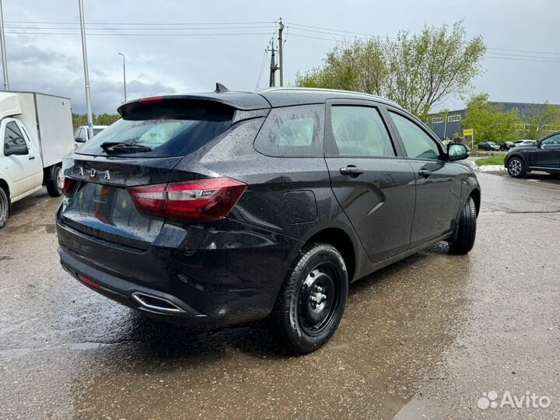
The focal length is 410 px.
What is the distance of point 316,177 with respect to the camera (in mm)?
2691

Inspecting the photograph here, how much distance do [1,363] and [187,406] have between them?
1402 millimetres

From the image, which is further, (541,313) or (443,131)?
(443,131)

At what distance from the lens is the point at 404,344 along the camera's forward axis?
2.99m

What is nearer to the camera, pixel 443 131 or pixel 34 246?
pixel 34 246

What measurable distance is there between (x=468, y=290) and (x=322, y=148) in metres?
2.25

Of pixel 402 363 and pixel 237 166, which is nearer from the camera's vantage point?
pixel 237 166

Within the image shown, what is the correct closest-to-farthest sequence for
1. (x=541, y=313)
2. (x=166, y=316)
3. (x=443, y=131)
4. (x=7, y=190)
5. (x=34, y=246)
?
1. (x=166, y=316)
2. (x=541, y=313)
3. (x=34, y=246)
4. (x=7, y=190)
5. (x=443, y=131)

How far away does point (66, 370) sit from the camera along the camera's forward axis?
8.73ft

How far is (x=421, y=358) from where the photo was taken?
2.80 meters

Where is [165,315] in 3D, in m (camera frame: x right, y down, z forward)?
(-0.63, 0.58, 2.29)

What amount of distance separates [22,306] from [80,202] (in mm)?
1584

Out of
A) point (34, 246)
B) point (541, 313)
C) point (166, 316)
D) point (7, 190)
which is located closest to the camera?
point (166, 316)

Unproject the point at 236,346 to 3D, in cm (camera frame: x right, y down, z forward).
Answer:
(-31, 97, 295)

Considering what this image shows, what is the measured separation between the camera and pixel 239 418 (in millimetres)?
2217

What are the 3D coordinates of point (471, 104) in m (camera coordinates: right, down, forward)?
(17.92, -9.85, 38.69)

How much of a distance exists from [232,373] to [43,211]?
7.24 metres

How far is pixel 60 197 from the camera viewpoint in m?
10.2

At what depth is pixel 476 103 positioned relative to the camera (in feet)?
133

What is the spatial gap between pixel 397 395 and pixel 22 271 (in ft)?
13.7

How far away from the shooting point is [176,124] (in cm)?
256

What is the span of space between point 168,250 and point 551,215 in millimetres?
7962

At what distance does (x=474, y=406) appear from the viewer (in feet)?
7.62
